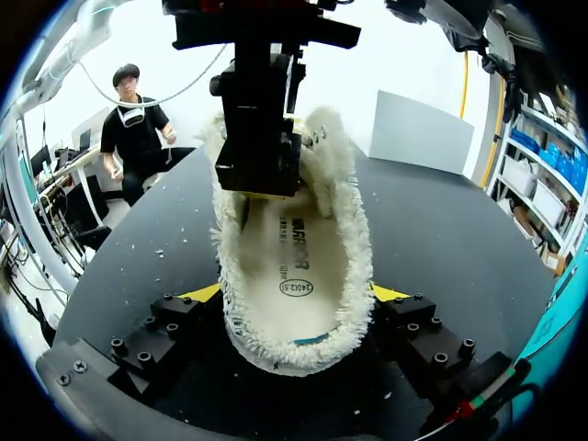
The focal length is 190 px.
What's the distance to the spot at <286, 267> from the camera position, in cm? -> 10.7 centimetres
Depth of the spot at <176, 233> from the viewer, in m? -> 0.158 metres
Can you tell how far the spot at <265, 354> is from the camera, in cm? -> 6.5 centimetres
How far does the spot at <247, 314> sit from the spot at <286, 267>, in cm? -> 3.8 centimetres
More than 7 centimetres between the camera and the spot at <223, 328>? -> Yes
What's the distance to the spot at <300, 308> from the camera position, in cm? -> 8.7 centimetres
